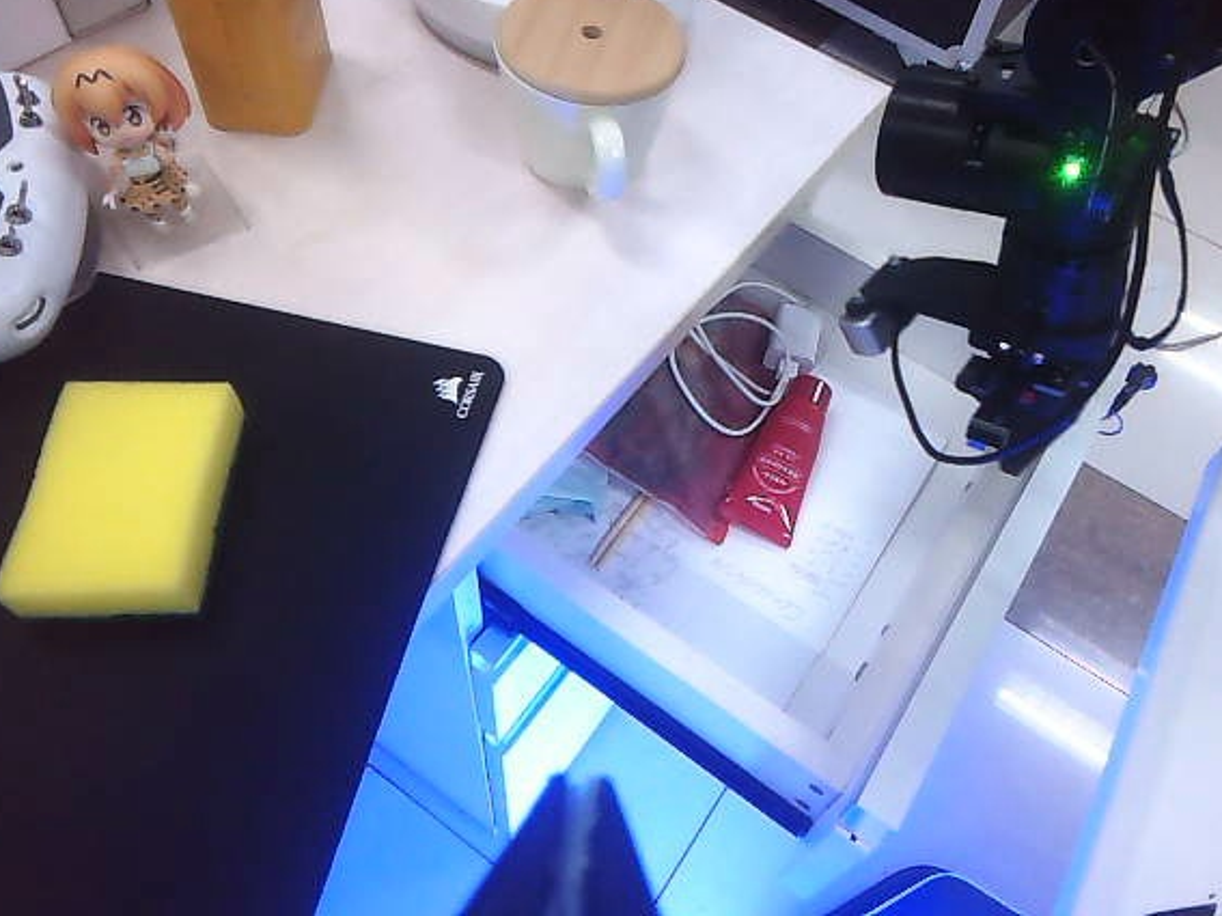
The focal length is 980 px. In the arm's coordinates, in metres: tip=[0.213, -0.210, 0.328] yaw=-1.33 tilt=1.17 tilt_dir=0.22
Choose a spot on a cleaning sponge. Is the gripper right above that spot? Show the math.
Cleaning sponge: at (119, 496)
Going straight down, the gripper lands: below the image
Offset right in the image ≈ -0.206 m
Offset up in the image ≈ 0.181 m
Image right, in the arm's axes = (cos(yaw), sin(yaw)) = (cos(-1.33), sin(-1.33)) = (0.238, -0.971)
Image up, in the arm's axes = (-sin(yaw), cos(yaw)) = (0.971, 0.238)
Move = offset right × image right + offset up × image up = -0.206 × (0.238, -0.971) + 0.181 × (0.971, 0.238) = (0.127, 0.243) m
Goal = tip + move = (0.213, -0.210) + (0.127, 0.243) = (0.340, 0.033) m
Length of the move = √(0.127² + 0.243²) = 0.274 m
Lined up (within 0.02 m)? 0.274 ≥ 0.02, so no
